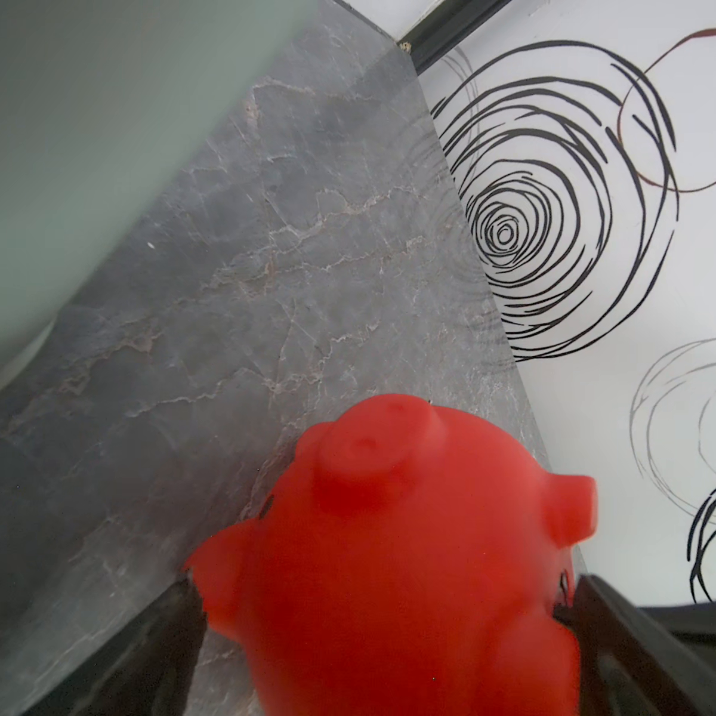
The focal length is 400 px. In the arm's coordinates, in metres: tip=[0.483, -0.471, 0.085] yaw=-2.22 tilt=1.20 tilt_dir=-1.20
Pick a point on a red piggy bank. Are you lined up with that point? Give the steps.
Red piggy bank: pixel (386, 585)
Spot straight below the gripper: (385, 588)
Offset right in the image ≈ -0.008 m
Offset up in the image ≈ 0.001 m
Image right, in the arm's axes = (cos(yaw), sin(yaw)) = (cos(-2.22), sin(-2.22)) = (-0.605, -0.797)
Image up, in the arm's axes = (-sin(yaw), cos(yaw)) = (0.797, -0.605)
Move = offset right × image right + offset up × image up = -0.008 × (-0.605, -0.797) + 0.001 × (0.797, -0.605) = (0.006, 0.006) m
New position = tip + move = (0.483, -0.471) + (0.006, 0.006) = (0.489, -0.465) m
Distance to move = √(0.006² + 0.006²) = 0.008 m
Lined up (within 0.02 m)? 0.008 < 0.02, so yes
